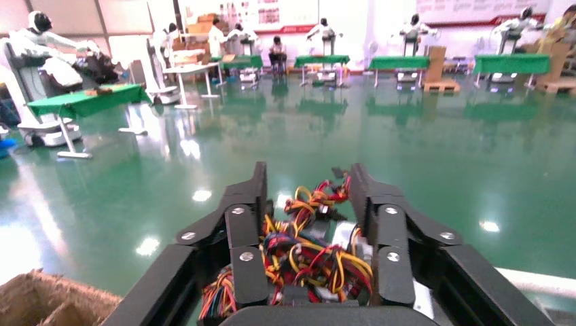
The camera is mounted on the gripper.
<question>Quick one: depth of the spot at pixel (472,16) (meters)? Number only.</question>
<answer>5.60</answer>
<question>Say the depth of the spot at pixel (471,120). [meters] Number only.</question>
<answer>3.36</answer>
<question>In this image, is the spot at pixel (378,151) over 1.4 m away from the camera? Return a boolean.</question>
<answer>True</answer>
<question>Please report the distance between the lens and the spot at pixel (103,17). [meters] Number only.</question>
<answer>6.00</answer>
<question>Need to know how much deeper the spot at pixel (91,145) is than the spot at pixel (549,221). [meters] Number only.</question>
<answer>2.01</answer>
